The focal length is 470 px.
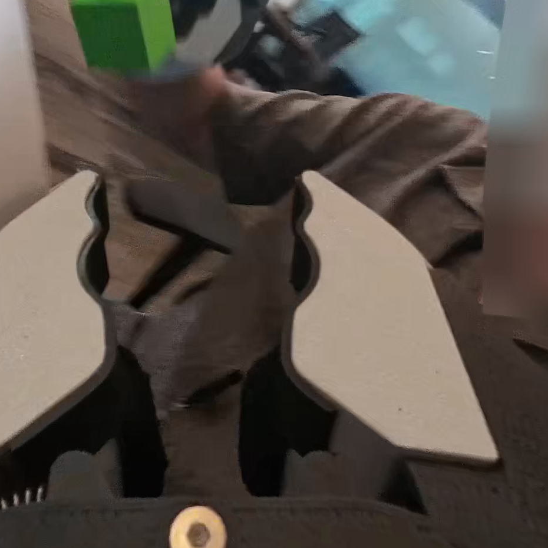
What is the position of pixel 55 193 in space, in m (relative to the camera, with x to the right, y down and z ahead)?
(-0.053, -0.019, 0.106)

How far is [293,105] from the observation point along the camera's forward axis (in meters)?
0.480

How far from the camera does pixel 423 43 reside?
4139mm

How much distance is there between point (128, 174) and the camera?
6.365ft

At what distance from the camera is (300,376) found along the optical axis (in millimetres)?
75

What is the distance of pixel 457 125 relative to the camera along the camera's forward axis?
1.470ft

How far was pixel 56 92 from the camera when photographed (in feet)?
5.902

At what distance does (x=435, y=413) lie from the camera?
7.3 cm

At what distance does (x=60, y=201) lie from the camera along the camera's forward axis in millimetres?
103

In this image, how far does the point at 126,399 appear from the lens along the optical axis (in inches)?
16.07

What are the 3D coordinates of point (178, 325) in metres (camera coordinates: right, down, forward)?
(-0.099, 0.049, 0.476)

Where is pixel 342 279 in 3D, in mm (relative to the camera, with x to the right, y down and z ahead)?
(12, 0, 92)
